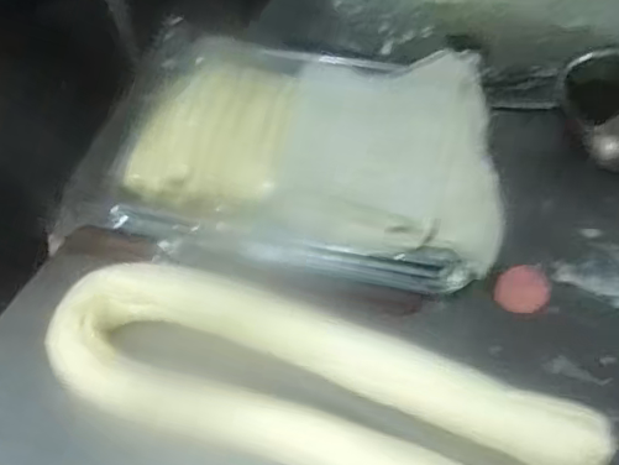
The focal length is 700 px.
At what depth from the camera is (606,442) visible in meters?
0.59

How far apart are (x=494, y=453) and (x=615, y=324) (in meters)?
0.20

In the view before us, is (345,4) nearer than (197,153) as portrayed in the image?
No

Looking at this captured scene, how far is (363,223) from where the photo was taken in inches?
26.26

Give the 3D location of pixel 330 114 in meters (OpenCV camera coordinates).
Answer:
(0.021, -0.119, 0.708)

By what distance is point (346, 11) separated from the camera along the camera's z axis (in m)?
1.03

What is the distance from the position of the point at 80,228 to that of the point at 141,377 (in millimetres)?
166

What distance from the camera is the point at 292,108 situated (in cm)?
71.8

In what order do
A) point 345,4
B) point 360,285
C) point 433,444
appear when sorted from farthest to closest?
point 345,4 > point 360,285 > point 433,444

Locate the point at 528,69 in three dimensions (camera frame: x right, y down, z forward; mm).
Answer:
(295, -219, 953)

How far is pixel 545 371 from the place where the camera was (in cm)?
66.6

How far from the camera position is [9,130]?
0.91 m

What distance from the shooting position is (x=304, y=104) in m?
0.72

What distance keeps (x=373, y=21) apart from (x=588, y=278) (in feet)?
1.63

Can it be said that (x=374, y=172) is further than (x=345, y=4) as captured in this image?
No

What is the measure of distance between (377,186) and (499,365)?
20.7cm

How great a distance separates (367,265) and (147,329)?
22.0cm

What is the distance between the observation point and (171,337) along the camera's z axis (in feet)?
2.21

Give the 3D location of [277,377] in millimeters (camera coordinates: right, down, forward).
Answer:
(-31, 140, 675)

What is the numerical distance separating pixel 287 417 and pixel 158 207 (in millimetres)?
242

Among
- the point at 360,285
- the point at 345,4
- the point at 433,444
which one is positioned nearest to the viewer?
the point at 433,444

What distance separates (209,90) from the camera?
75.1 cm

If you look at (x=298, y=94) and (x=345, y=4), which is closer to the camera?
(x=298, y=94)
